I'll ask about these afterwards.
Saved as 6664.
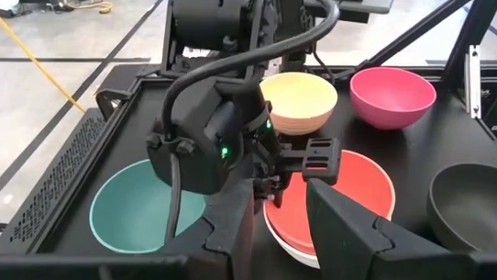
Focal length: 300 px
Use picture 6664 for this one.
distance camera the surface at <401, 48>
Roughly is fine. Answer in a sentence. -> The distance from the camera to the surface at <401, 48> is 62 cm.
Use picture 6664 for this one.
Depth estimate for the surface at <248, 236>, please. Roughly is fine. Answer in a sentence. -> The z-distance from the camera to the surface at <248, 236> is 8 cm.
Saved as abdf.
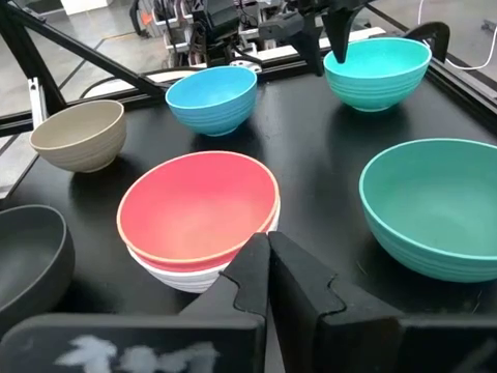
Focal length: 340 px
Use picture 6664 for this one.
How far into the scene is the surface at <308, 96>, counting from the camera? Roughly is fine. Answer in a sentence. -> The estimated depth of the surface at <308, 96> from the camera is 58 cm.
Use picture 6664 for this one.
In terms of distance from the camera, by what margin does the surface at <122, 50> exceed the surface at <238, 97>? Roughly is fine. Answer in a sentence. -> From the viewpoint, the surface at <122, 50> is farther than the surface at <238, 97> by approximately 260 cm.
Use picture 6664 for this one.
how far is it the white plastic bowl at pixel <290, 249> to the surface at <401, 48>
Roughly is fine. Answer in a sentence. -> The distance of the white plastic bowl at pixel <290, 249> from the surface at <401, 48> is about 51 cm.
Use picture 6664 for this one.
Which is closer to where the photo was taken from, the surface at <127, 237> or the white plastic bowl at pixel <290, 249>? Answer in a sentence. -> Comparing the surface at <127, 237> with the white plastic bowl at pixel <290, 249>, the nearer to the camera is the white plastic bowl at pixel <290, 249>.
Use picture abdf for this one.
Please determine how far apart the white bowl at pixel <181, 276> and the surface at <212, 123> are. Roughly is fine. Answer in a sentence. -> As the crow flies, the white bowl at pixel <181, 276> to the surface at <212, 123> is 31 cm.
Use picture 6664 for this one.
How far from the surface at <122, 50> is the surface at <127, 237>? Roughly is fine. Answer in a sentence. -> Between the surface at <127, 237> and the surface at <122, 50>, the distance is 283 cm.
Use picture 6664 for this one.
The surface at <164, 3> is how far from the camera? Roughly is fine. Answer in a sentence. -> The distance between the lens and the surface at <164, 3> is 374 cm.
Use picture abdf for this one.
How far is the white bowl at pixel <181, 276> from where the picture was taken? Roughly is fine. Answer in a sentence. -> Relative to the camera, the white bowl at pixel <181, 276> sits at a depth of 26 cm.
